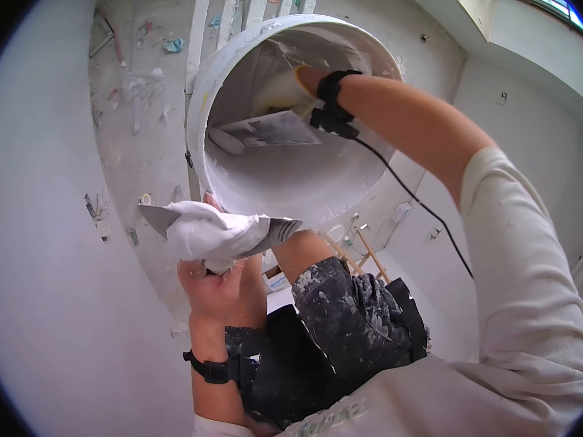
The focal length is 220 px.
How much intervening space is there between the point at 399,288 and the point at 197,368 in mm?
313

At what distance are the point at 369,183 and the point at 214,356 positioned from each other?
35.8 centimetres

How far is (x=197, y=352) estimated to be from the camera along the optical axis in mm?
250

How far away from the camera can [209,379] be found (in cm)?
23.7

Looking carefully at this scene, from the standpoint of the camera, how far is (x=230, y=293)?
24.0 cm

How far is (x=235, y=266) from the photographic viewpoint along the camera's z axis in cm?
24.7

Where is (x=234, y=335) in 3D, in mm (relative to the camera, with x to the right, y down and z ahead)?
(-110, 220, 373)

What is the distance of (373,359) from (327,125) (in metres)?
0.33

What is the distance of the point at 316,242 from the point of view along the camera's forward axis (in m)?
0.37

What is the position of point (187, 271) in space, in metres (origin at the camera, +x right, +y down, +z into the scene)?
(-0.112, 0.057, 0.217)

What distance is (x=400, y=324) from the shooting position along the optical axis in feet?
0.86

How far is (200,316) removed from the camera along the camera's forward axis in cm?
25.1

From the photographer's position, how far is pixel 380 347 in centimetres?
24.4

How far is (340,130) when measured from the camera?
289mm

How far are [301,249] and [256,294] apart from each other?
211 millimetres

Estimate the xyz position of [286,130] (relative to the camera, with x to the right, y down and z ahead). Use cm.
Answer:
(-0.9, -13.7, 33.1)
